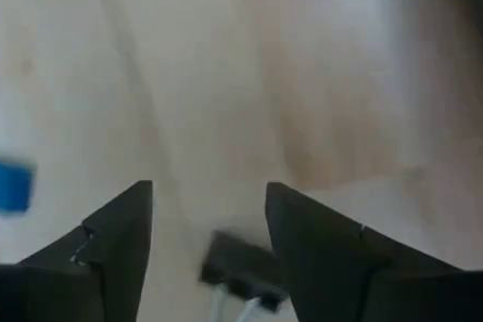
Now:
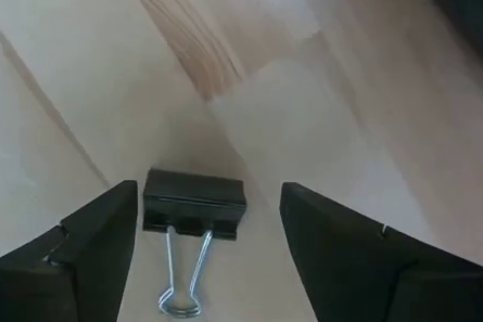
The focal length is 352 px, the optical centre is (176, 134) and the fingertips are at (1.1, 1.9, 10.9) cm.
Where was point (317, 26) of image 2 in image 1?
[415, 162]
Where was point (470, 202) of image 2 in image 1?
out of view
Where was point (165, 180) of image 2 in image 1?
[223, 242]
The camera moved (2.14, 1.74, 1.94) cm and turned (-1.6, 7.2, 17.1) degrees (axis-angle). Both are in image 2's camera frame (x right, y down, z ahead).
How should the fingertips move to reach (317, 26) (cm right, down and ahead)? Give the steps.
Same point in image 1: (415, 162)
Lens distortion: small
With the camera's turn undone = (415, 162) rotated by (1.6, -7.2, -17.1) degrees = (352, 90)
Parallax in y = 90 - 26 = 64 px
Pixels from centre = 90 - 134 = -44 px
Depth = (focal length · move down - pixels from centre · move ahead) / parallax = (352 · 1.74 - (-44) · 1.94) / 64 = (612.48 - (-85.36)) / 64 = 697.84 / 64 = 10.9 cm
Right of the camera = (x - centre x) · depth / focal length = (317 - 176) · 10.9 / 352 = 4.4 cm
Down from the camera = (y - centre y) · depth / focal length = (26 - 134) · 10.9 / 352 = -3.3 cm
Offset = (right, down, depth) - fingertips = (4.4, -3.3, 10.9) - (1.1, 1.9, 10.9) = (3.3, -5.2, 0.0) cm
If I closed now, would that point be between the fingertips? no
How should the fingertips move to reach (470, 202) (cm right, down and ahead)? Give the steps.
Same point in image 1: out of view, so can't triangulate
Depth ≈ 11.9 cm
Right of the camera ≈ 10.1 cm
Down from the camera ≈ 2.3 cm
Offset = (right, down, depth) - fingertips = (10.1, 2.3, 11.9) - (1.1, 1.9, 10.9) = (9.0, 0.4, 1.0) cm
If I closed now, would that point be between the fingertips? no
